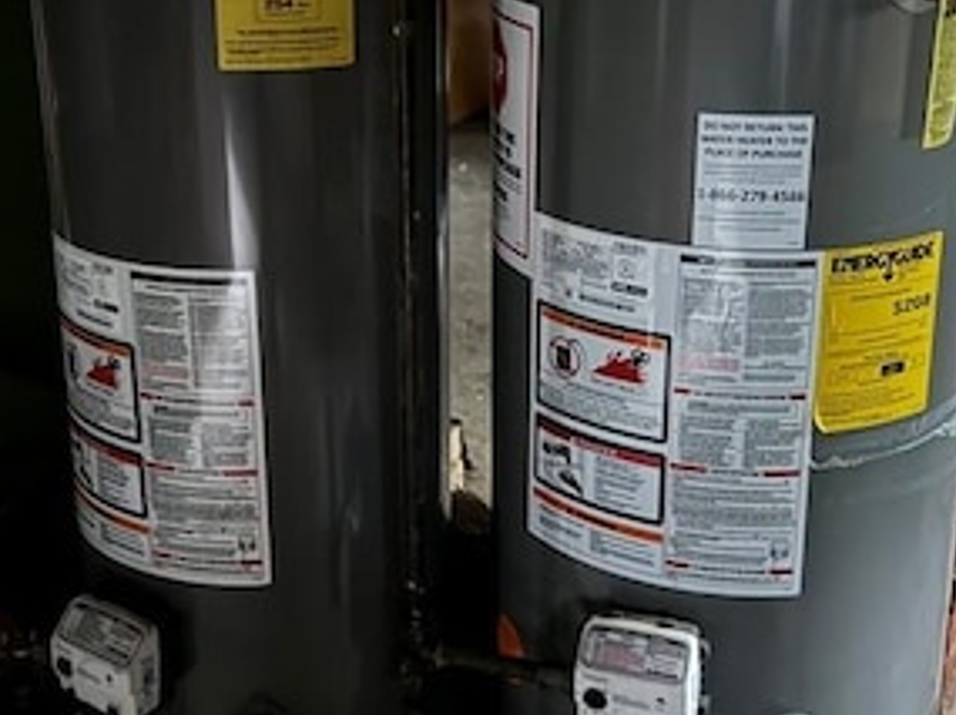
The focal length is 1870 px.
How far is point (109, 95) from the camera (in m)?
1.82
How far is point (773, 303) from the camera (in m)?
1.66
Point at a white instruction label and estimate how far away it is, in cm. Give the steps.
Position in the image: (672, 411)
Opposite edges: (639, 240), (709, 592)
Span in the image = sqrt((709 - 639)^2 + (592 - 240)^2) = 359 px
Actual span ≈ 33.1 cm
Depth = focal length * actual span / span in the image = 1870 * 33.1 / 359 = 172.4 cm
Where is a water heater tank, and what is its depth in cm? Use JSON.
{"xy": [239, 182], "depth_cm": 181.6}
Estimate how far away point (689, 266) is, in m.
1.66
